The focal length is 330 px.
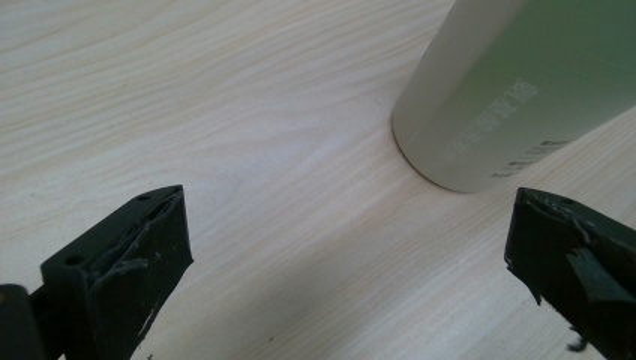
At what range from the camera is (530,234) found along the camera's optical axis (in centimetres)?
8.3

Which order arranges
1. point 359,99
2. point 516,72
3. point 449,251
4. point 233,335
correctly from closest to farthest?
point 516,72 → point 233,335 → point 449,251 → point 359,99

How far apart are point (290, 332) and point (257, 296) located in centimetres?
2.2

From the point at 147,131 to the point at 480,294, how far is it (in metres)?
0.20

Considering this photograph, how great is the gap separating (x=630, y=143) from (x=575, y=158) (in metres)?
0.05

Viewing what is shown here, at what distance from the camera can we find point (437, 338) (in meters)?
0.15

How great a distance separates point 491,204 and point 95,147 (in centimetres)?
21.9

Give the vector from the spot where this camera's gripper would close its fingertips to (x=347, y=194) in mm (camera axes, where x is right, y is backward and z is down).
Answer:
(6, -64, 0)

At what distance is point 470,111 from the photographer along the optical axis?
0.14 meters

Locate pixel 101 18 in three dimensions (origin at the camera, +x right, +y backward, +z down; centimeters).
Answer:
(-13.5, -20.2, -10.1)

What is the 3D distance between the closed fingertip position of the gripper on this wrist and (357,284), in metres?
0.06

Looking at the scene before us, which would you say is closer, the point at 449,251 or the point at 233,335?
the point at 233,335

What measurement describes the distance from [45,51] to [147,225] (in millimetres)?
187

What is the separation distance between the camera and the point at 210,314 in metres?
0.14

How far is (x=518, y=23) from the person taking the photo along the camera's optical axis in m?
0.11

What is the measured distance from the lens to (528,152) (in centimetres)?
14.0

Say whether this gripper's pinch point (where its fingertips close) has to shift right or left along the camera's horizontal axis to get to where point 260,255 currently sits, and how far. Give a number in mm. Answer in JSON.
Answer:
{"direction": "left", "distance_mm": 38}

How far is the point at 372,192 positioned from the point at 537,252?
10.3 centimetres

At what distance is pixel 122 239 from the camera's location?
65 millimetres

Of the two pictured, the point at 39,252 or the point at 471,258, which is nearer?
the point at 39,252

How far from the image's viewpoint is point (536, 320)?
164mm

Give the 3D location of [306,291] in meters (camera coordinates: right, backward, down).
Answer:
(-0.005, -0.154, 0.053)

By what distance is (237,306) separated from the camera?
0.484ft

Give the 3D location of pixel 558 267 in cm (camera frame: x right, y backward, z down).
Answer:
(5.6, -7.5, 2.0)

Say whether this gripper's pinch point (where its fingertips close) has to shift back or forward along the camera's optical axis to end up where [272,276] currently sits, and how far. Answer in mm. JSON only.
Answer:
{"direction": "forward", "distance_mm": 41}

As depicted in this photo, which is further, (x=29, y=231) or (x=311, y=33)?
(x=311, y=33)

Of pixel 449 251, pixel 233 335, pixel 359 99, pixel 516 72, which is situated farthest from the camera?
pixel 359 99
